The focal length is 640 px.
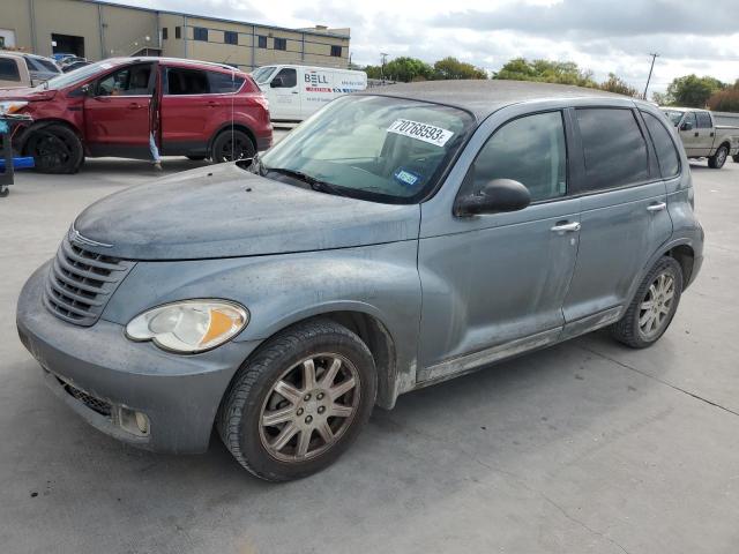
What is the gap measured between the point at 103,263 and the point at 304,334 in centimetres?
89

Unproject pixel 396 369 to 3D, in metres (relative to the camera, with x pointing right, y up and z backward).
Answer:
(0.13, -0.45, -3.10)

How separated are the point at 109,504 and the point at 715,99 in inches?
2217

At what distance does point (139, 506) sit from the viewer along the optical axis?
2672 mm

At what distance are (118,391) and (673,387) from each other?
3.46m

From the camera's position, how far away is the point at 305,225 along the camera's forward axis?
9.23 ft

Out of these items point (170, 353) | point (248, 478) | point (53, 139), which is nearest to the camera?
point (170, 353)

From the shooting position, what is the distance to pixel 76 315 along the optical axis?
2676 millimetres

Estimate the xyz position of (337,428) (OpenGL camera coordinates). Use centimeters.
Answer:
(-15, -71, -299)

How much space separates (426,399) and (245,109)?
843 centimetres

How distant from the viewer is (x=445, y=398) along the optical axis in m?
3.80

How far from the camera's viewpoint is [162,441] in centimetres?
255

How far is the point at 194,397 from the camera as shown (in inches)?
97.6

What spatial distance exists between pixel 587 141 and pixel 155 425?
2903 millimetres

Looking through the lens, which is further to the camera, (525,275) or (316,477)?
(525,275)

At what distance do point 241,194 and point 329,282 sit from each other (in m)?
0.76

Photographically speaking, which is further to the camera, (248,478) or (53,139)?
(53,139)

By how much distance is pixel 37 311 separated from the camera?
2895 millimetres

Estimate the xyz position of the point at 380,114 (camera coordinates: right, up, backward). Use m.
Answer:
(0.06, 0.94, -3.70)

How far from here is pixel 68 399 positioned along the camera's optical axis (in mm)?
2783

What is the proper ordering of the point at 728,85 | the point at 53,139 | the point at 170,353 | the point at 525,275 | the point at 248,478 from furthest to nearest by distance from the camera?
the point at 728,85 > the point at 53,139 > the point at 525,275 > the point at 248,478 > the point at 170,353

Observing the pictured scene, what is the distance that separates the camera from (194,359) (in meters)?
2.45

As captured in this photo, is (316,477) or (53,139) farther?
(53,139)
